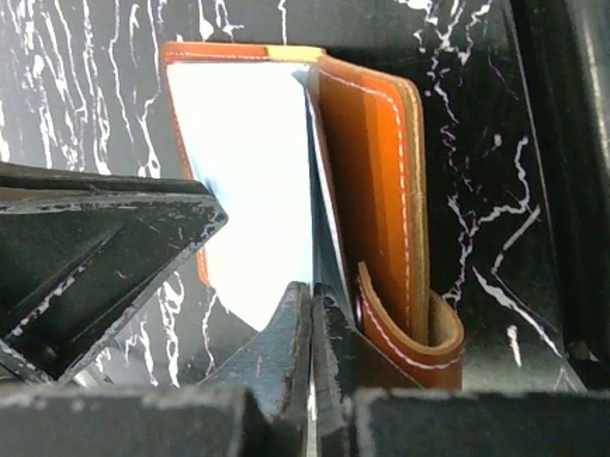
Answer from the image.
In this picture, how far from the camera is the spot at (51, 343)? Give it in inches. No need to be exact. Leave out the unit.
=> 7
How far off is the spot at (14, 346) from whoever took this picture? Give it in inches. No need to be exact. Leave out the unit.
=> 7
From where this photo was taken, how far away is the spot at (537, 49)? Give it in inches. No need to be exact. Leave out the unit.
=> 4
farther from camera: the spot at (86, 242) than the spot at (540, 71)?
=> Yep
Depth reading at the spot at (568, 73)? Give it in inches. No need to be exact. Leave out the unit.
=> 4
